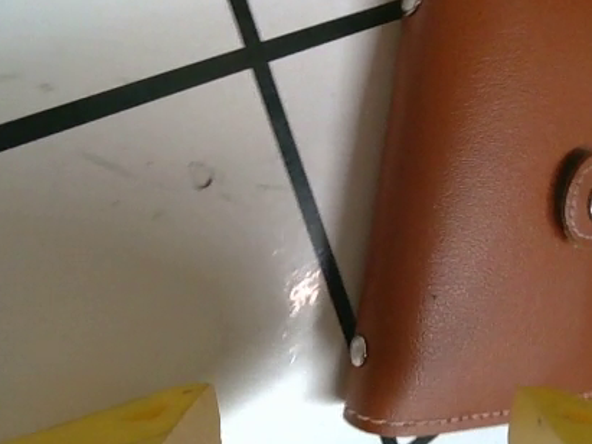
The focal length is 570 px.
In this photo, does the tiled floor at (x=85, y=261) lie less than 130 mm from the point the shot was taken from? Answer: Yep
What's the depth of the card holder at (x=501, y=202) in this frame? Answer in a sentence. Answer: The distance between the lens and the card holder at (x=501, y=202) is 121 mm.
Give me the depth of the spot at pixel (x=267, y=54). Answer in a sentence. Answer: The spot at pixel (x=267, y=54) appears at a camera distance of 110 mm.
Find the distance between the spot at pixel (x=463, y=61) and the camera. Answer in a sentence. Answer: From the lens, the spot at pixel (x=463, y=61) is about 113 mm away.
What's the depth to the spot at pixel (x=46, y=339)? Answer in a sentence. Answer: The picture puts the spot at pixel (x=46, y=339) at a depth of 100 mm.
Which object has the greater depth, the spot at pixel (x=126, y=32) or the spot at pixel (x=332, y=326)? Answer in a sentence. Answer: Comparing how far the spot at pixel (x=126, y=32) and the spot at pixel (x=332, y=326) are from the camera, the farther is the spot at pixel (x=332, y=326).
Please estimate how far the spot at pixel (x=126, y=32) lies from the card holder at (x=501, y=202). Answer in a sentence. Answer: As the crow flies, the spot at pixel (x=126, y=32) to the card holder at (x=501, y=202) is 82 mm.
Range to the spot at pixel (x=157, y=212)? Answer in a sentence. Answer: The picture puts the spot at pixel (x=157, y=212) at a depth of 106 mm.
